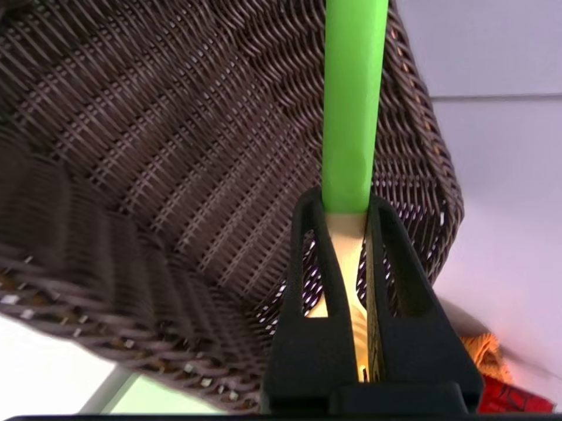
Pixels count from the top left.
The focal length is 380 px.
Operator: Is the woven basket floor near <146, 146> located more distant from the camera compared to the spot at <534, 297>? (yes/no)
Robot: No
Operator: What's the depth of the spot at <551, 66> in this frame?
Robot: 0.164 metres
Operator: how far away is the spot at <466, 38> from the camera in this shot
Robot: 0.181 metres
Operator: How far off is the spot at <551, 66> from the woven basket floor near <146, 146>?
Robot: 0.213 metres
Operator: Report the depth value at the spot at <488, 65>.
Robot: 0.184 metres
Operator: Work out how far the spot at <127, 242> is from the camera's viewpoint.
Robot: 0.196 metres
